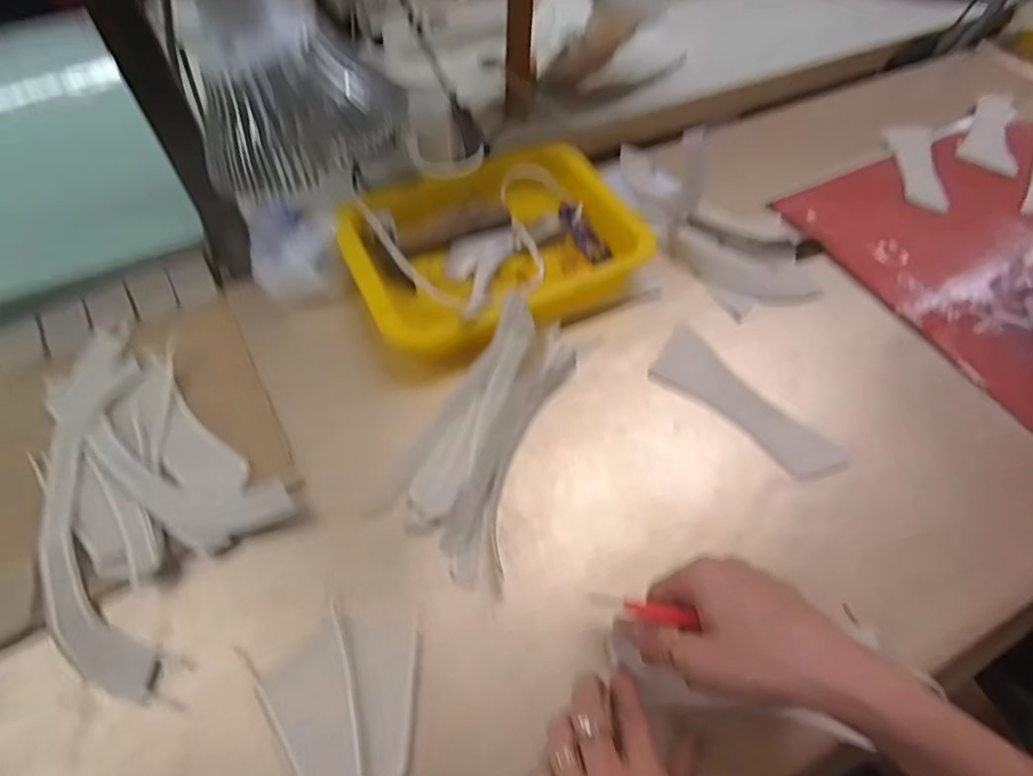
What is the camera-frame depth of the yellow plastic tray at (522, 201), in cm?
51.9
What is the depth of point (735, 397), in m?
0.450
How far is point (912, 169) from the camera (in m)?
0.616
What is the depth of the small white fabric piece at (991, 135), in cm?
65.3
